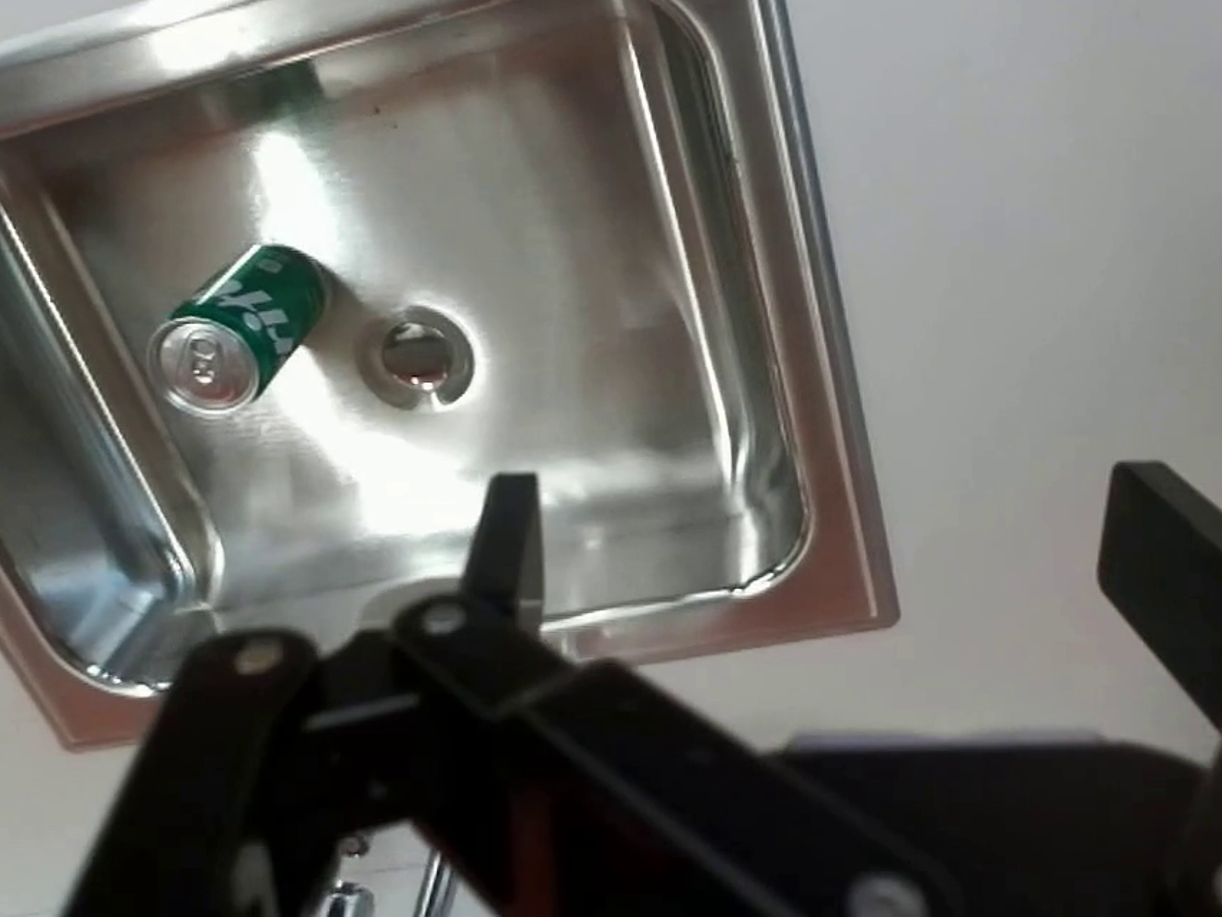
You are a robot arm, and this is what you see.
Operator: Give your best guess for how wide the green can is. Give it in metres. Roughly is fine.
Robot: about 0.05 meters
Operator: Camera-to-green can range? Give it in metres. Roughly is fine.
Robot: about 0.50 meters
